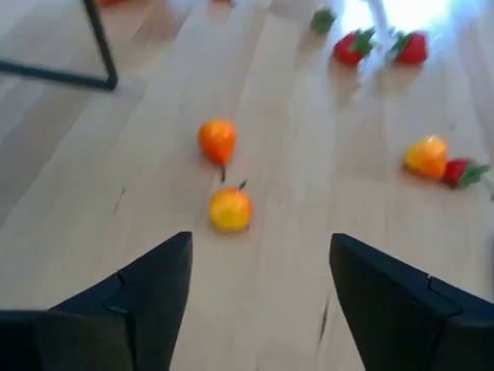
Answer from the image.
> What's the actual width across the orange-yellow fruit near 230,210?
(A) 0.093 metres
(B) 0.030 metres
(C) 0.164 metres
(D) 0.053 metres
(B)
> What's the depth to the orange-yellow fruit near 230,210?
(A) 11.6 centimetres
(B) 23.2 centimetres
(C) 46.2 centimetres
(B)
